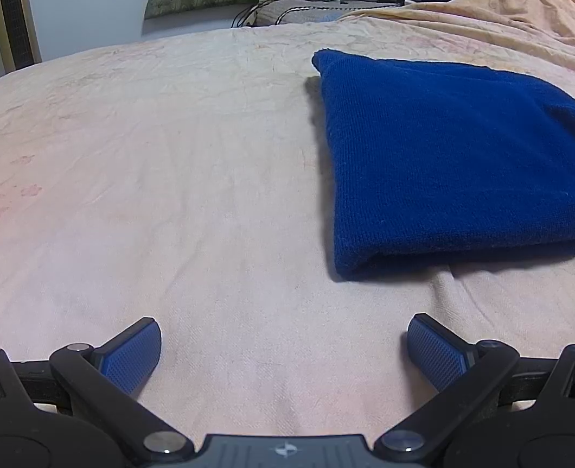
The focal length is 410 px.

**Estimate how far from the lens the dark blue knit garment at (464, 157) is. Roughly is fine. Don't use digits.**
two hundred one millimetres

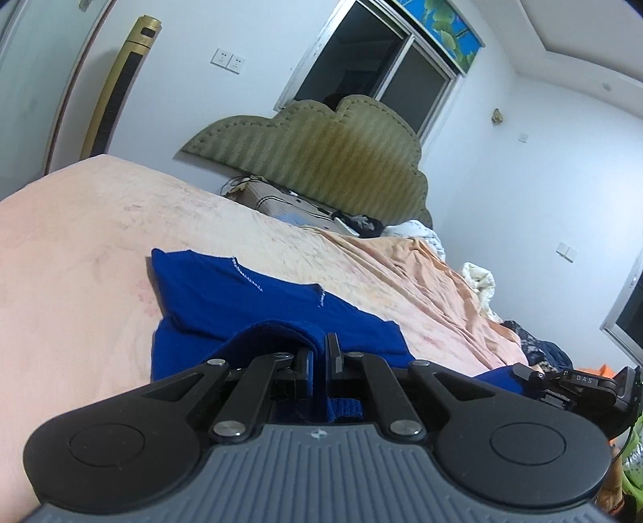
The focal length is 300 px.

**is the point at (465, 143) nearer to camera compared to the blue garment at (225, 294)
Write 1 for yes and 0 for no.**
0

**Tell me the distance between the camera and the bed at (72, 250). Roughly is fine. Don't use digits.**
two hundred ninety-five millimetres

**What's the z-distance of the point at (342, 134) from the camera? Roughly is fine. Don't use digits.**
one thousand seven hundred eleven millimetres

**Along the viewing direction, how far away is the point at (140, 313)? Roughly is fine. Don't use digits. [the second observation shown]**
two hundred ninety-four millimetres

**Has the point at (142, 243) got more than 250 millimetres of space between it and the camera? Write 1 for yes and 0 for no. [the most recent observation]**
1

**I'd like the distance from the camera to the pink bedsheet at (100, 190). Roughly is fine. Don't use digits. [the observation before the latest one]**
two hundred forty-two millimetres

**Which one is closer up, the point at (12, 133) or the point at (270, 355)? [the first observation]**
the point at (270, 355)

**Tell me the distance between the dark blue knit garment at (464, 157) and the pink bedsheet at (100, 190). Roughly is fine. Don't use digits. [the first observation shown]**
two hundred twenty-one millimetres

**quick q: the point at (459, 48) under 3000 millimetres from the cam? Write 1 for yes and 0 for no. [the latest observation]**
1

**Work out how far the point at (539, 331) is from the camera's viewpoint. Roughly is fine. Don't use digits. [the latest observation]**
one thousand seven hundred one millimetres

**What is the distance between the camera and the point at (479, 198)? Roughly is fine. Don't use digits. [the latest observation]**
two thousand three hundred fifty-three millimetres

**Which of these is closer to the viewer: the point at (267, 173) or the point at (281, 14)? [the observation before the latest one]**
the point at (267, 173)

